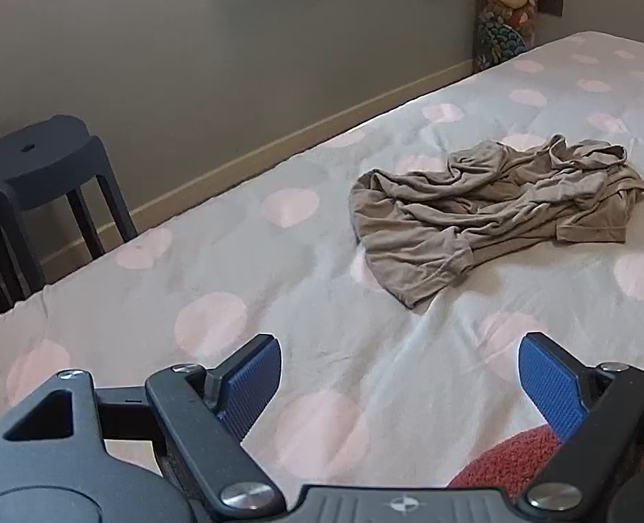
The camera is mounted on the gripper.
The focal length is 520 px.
Pixel (536,29) has a depth from the camera of 2109 mm.
Of the two, pixel (219,25) and pixel (222,468), the one nearest the camera is pixel (222,468).
The camera sees pixel (367,126) at a depth of 762 mm.
From the lens, pixel (152,108) is about 1303 mm away.
Of pixel (617,112) and pixel (596,141), nearest the camera position is pixel (596,141).
A straight line from pixel (536,29) to pixel (596,141) would be 1828 mm long.
The direct distance between pixel (617,112) and pixel (367,126) works out to 440 mm.
